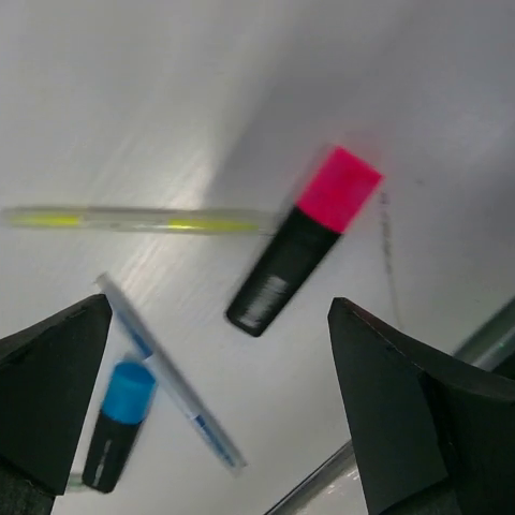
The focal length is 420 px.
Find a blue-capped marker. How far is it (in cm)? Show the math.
Location: (117, 423)
Edge pixels: (98, 418), (138, 431)
Size in the image = √((138 - 98)² + (431 - 418)²) = 42 px
Real size ≈ 2.6 cm
Depth = focal length · real size / size in the image = 420 · 2.6 / 42 = 26.0 cm
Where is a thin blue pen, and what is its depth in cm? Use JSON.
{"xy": [171, 376], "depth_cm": 25.1}
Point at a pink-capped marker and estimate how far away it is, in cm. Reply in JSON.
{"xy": [306, 238], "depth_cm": 19.8}
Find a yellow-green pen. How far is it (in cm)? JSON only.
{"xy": [137, 220], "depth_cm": 22.2}
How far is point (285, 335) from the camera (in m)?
0.234
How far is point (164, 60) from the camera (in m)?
0.195
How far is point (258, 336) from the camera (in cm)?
22.6
